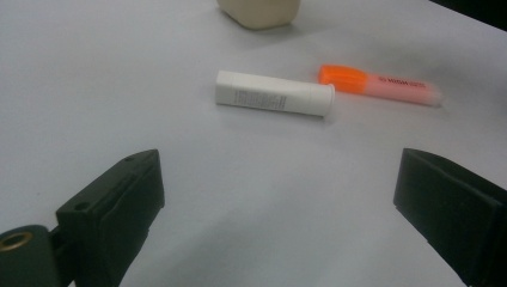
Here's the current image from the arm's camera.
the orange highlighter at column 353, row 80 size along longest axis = 11.9 cm
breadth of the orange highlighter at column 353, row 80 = 2.0 cm
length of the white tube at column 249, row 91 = 8.8 cm
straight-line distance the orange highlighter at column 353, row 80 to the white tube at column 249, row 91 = 10.5 cm
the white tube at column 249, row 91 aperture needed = 2.2 cm
